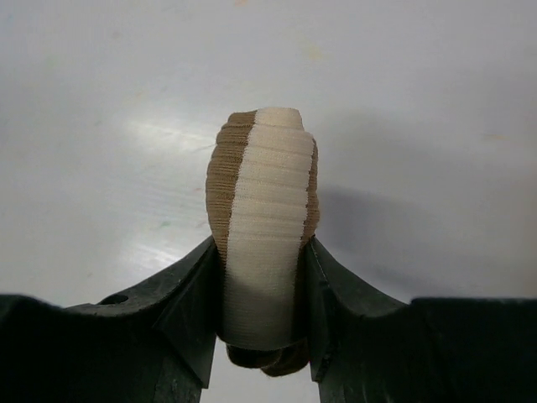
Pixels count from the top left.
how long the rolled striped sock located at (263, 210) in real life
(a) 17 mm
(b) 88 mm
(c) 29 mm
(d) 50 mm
(b) 88 mm
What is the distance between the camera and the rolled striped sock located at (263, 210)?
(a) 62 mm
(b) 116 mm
(b) 116 mm
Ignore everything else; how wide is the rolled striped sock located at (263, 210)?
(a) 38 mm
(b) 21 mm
(a) 38 mm
